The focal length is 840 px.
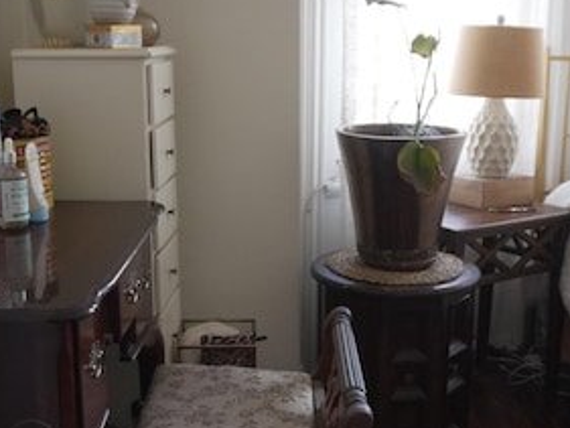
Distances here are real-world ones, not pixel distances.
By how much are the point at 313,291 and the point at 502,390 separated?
2.41 ft

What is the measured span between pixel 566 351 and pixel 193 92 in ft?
4.59

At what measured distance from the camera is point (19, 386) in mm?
1144

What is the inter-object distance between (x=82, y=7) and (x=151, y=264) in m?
0.63

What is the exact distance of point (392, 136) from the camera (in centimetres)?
205

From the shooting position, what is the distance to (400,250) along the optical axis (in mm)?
2115

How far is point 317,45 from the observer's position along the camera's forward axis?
256 cm

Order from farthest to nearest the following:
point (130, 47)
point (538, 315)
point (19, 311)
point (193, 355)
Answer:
point (538, 315) → point (193, 355) → point (130, 47) → point (19, 311)

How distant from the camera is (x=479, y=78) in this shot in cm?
239

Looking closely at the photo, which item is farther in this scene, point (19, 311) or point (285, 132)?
point (285, 132)

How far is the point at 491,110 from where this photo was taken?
2496 millimetres

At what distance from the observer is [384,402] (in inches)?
84.1

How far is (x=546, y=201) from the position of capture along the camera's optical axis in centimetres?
270

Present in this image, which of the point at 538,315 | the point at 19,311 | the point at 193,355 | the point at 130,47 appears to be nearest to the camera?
the point at 19,311

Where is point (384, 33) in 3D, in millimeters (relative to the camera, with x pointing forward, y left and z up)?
(2632, -312, 566)

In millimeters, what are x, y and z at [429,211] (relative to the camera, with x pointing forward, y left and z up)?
(2083, -358, 5)

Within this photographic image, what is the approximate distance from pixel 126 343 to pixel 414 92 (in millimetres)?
1468

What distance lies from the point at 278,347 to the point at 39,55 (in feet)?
3.63

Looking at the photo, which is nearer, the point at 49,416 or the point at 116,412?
the point at 49,416

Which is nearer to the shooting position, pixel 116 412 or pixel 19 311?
pixel 19 311

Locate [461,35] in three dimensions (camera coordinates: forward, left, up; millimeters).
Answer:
(2425, -510, 516)

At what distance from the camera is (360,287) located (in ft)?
6.77

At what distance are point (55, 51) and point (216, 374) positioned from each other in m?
0.79
